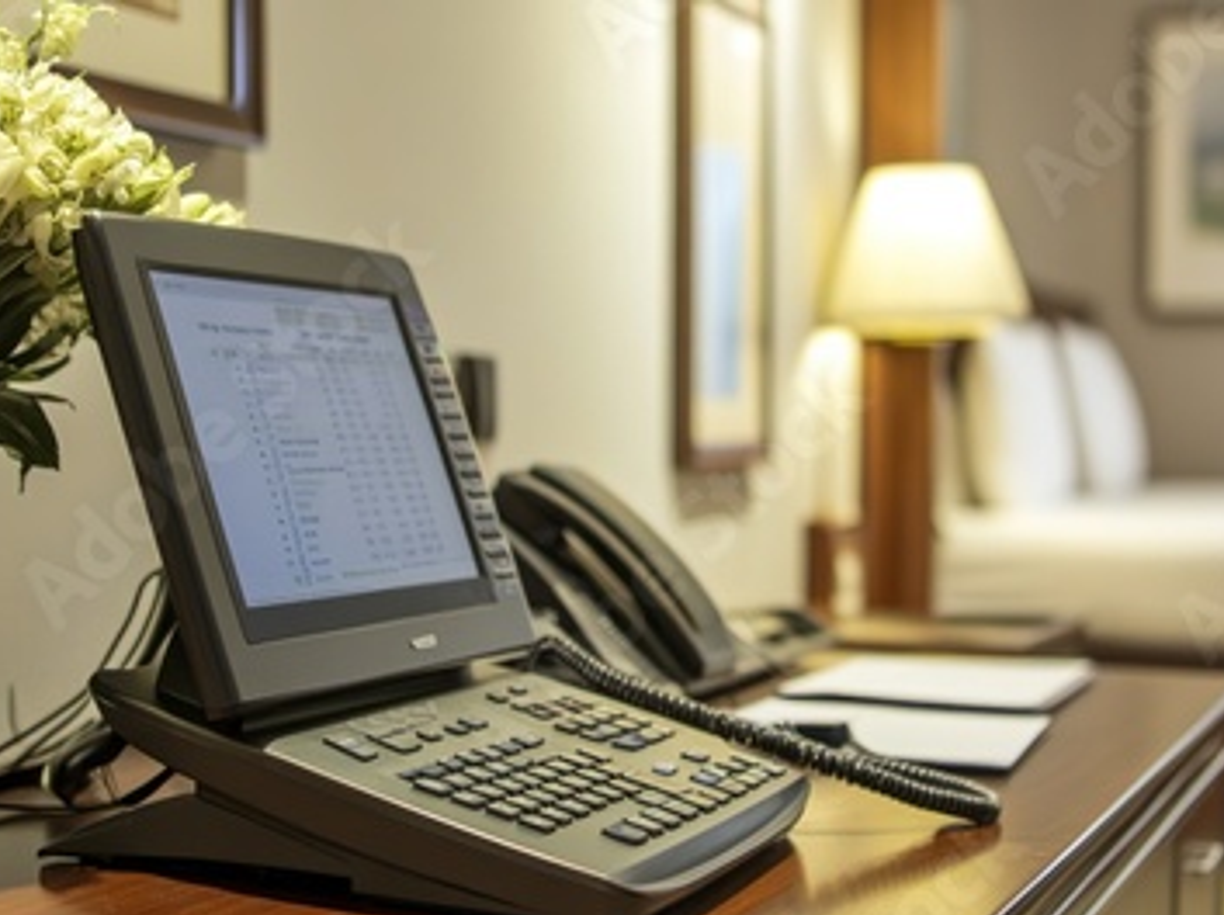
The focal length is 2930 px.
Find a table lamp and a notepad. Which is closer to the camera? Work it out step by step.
Table lamp: pixel (903, 327), depth: about 358.6 cm
Notepad: pixel (948, 681), depth: about 258.8 cm
Depths: 258.8 < 358.6
Closer to the camera: notepad
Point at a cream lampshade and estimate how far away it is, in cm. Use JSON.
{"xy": [924, 258], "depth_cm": 357.5}
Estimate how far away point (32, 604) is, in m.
2.257
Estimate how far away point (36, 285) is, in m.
1.975
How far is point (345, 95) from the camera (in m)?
2.564
